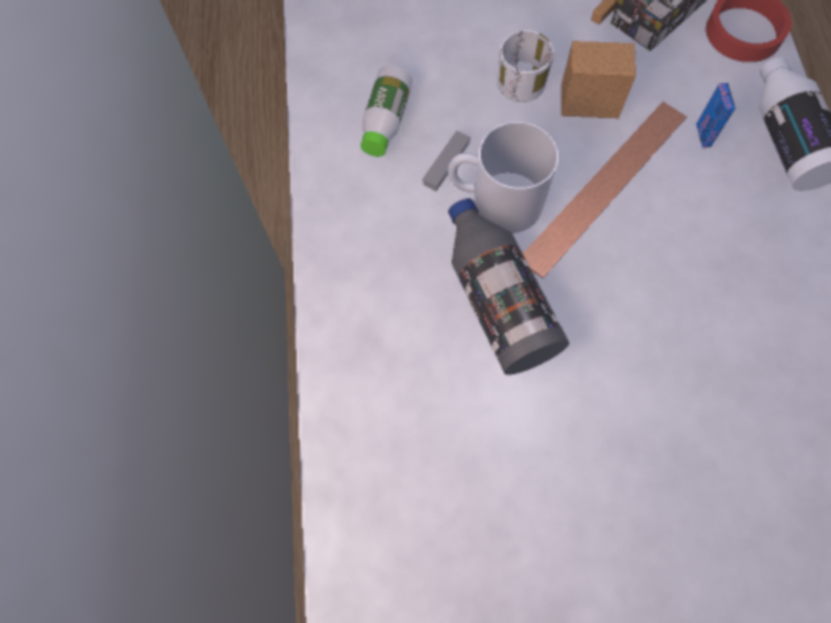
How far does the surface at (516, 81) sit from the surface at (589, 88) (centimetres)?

About 8.2 centimeters.

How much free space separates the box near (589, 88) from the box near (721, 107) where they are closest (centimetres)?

About 8.7 centimeters.

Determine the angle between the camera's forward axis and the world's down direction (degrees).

About 22°.

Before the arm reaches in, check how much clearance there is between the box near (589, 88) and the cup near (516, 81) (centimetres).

About 1.6 centimeters.

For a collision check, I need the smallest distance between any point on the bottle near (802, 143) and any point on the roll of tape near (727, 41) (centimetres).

About 3.2 centimeters.

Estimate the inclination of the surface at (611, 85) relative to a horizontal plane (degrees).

About 90°.

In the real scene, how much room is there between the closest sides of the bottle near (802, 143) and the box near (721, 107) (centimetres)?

About 5.4 centimeters.

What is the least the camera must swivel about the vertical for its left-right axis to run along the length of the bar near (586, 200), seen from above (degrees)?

About 48°.

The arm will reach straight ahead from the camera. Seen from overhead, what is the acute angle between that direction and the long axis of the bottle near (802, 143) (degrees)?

About 7°.

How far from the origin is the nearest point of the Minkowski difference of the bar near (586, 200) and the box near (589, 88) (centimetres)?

About 2.5 centimeters.

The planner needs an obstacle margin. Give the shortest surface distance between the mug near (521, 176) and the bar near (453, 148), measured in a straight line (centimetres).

About 2.3 centimeters.

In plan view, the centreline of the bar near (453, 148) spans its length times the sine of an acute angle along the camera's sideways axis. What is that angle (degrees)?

About 35°.

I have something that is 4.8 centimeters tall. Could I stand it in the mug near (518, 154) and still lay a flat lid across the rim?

Yes.

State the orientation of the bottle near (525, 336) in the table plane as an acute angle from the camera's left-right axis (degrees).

About 68°.

